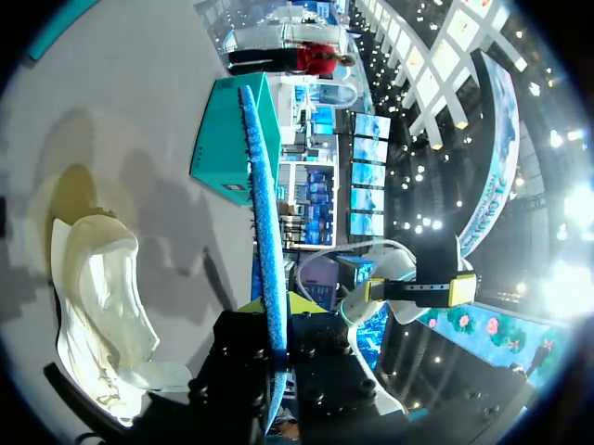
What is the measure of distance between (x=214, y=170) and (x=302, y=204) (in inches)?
256.37

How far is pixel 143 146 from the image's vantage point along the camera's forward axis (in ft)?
0.763

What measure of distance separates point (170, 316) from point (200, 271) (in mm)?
161

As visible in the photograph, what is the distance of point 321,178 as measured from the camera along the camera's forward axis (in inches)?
269.13

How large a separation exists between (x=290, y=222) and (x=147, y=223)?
255.29 inches

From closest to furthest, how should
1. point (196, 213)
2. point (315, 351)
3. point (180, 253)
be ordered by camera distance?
1. point (315, 351)
2. point (180, 253)
3. point (196, 213)

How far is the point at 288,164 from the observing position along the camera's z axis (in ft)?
22.362

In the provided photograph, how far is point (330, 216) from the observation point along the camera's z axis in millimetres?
6814

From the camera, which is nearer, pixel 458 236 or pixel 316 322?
pixel 316 322

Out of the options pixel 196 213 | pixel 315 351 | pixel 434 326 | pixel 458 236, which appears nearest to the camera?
pixel 315 351

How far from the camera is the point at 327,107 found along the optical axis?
5799 millimetres

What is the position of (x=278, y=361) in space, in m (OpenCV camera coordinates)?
(-0.005, 0.053, 0.061)

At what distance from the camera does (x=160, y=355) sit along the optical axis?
0.249 meters

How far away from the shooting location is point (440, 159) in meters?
4.244

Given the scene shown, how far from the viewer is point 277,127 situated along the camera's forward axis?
2.188ft

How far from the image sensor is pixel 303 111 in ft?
17.300

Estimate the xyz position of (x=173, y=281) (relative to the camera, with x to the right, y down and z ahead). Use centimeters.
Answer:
(-24.1, 12.2, 33.7)

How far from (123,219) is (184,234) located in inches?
6.88

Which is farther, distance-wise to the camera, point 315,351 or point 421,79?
point 421,79

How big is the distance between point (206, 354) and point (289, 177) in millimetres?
6702

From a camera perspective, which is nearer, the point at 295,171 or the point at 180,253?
the point at 180,253

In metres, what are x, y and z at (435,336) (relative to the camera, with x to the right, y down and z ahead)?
(3.648, 2.903, 3.277)

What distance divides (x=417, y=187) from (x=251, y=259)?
6.350 m
